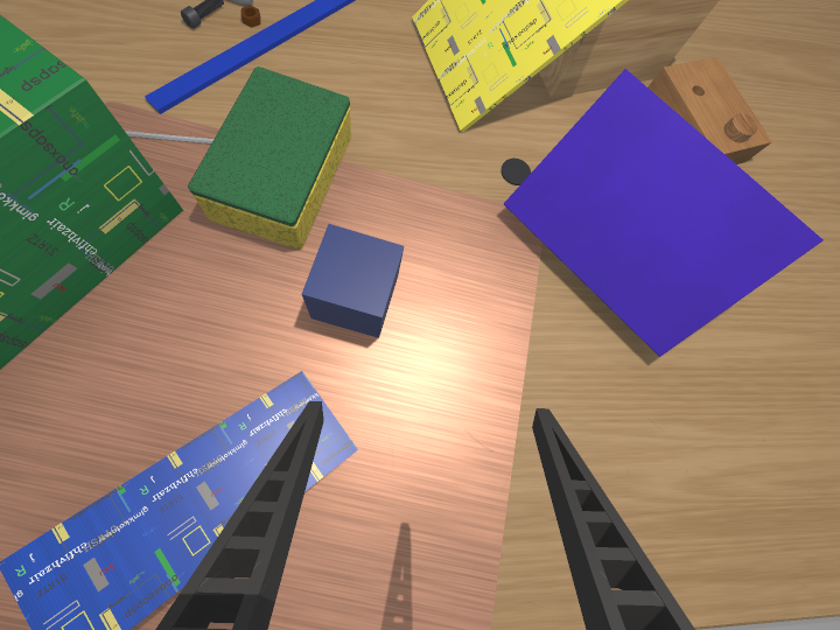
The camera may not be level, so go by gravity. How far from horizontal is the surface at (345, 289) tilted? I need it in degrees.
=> 0
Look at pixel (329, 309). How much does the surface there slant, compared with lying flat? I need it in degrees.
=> 90
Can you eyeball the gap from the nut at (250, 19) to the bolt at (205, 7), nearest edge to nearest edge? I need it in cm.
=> 1.4
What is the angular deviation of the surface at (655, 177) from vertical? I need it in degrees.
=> 46
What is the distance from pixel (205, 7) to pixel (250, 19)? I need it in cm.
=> 3.2
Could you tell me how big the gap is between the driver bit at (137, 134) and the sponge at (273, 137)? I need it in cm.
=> 1.6
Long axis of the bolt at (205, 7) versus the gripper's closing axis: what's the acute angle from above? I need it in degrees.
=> 53
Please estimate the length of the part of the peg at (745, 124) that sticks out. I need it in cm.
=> 0.9
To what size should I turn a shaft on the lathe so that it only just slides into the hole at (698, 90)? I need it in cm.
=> 1.0
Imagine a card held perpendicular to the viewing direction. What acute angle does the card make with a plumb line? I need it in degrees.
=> 71
